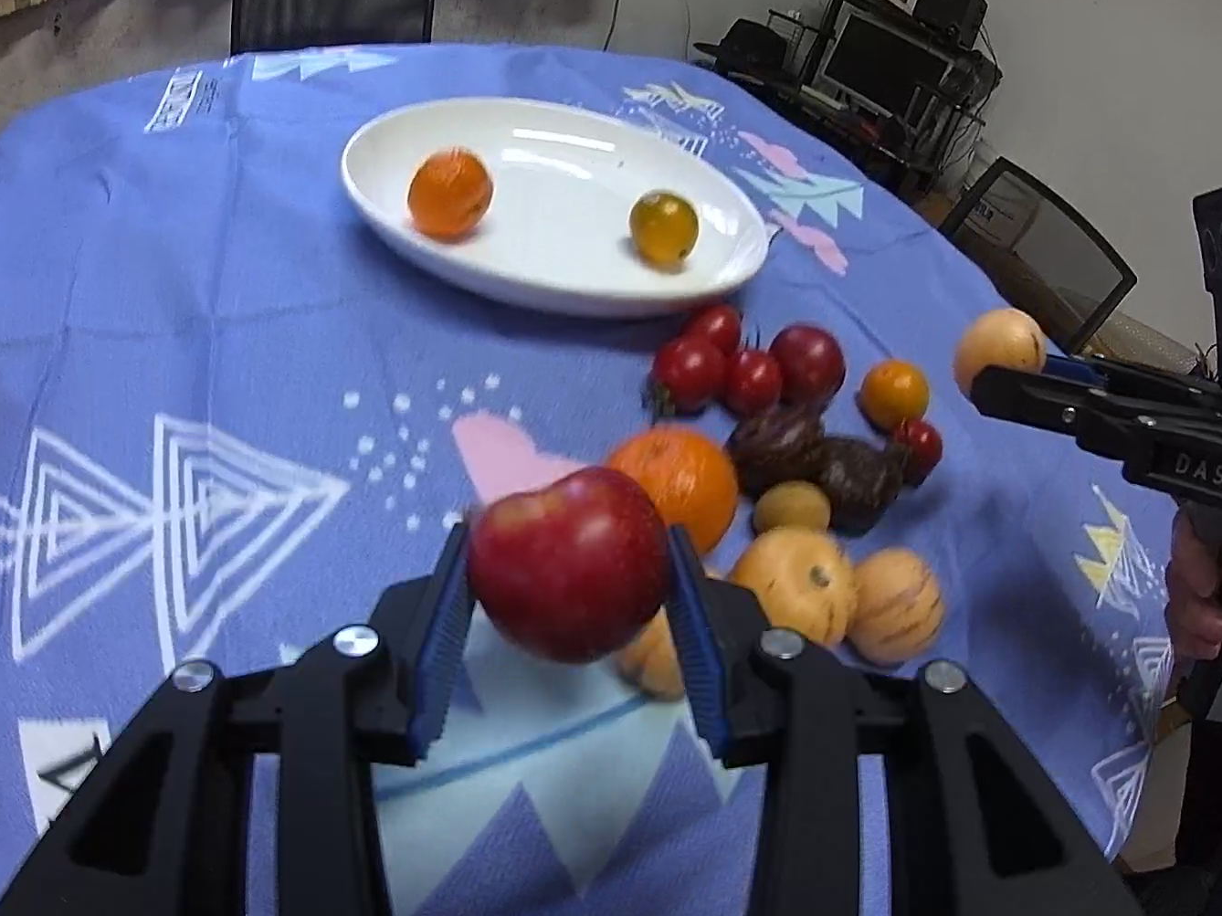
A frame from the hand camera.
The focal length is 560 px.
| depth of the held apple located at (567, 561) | 9.7 centimeters. |
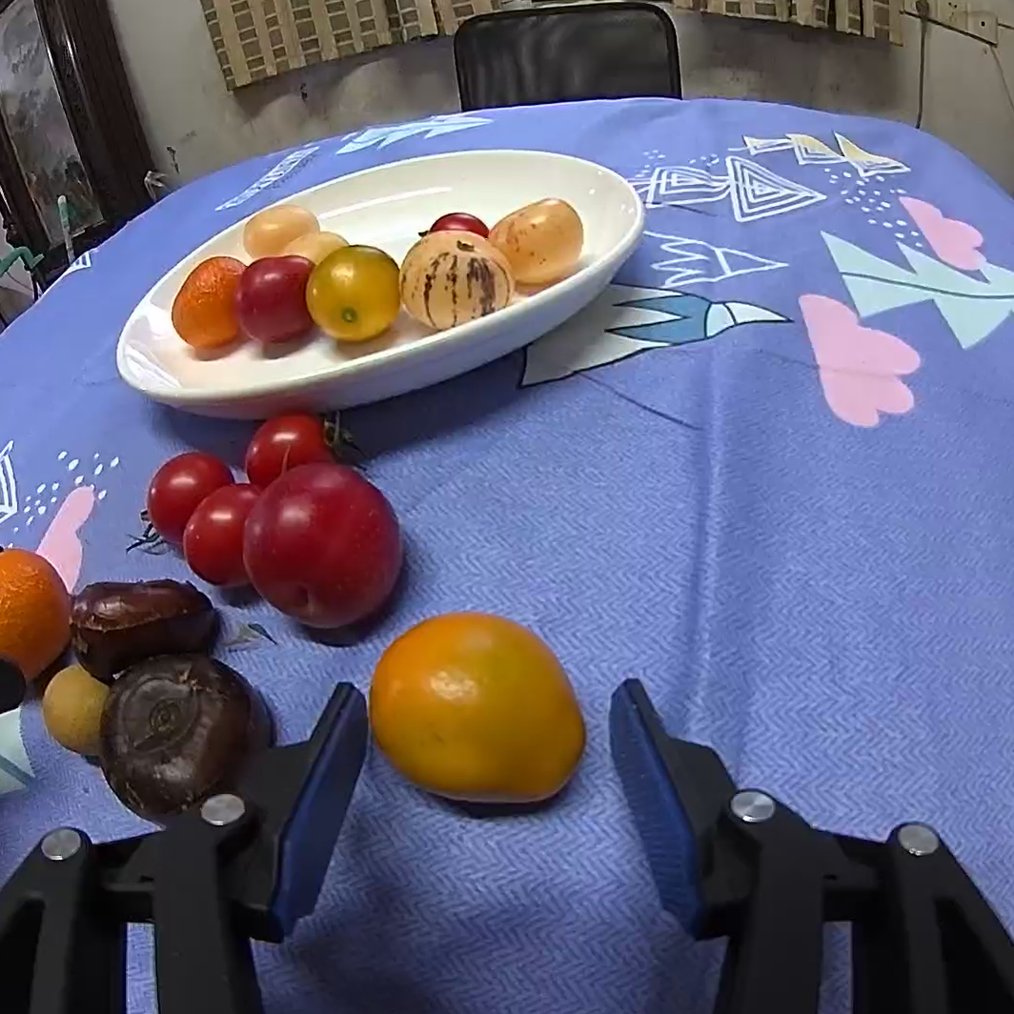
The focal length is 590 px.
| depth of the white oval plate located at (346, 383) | 16.4 centimeters. |
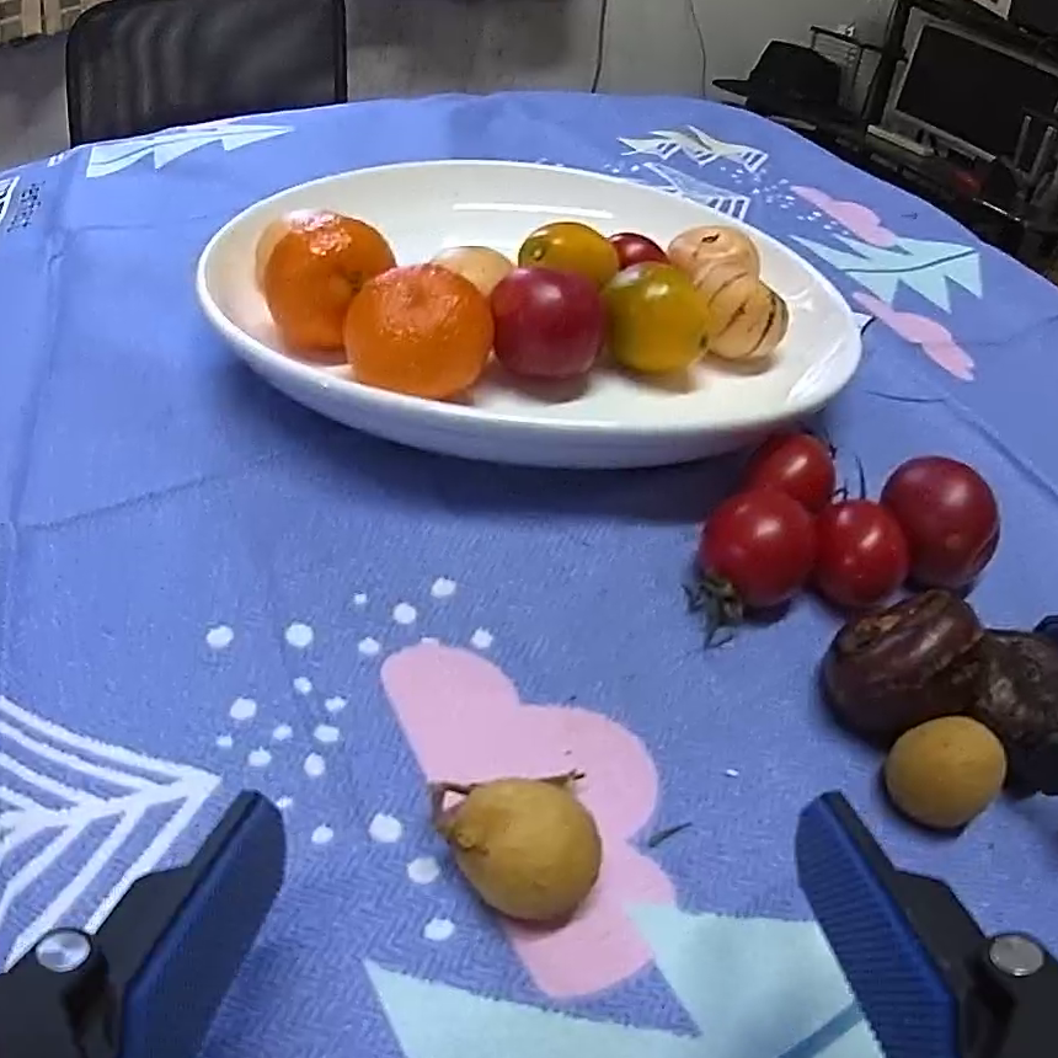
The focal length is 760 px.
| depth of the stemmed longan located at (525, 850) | 12.3 centimeters. |
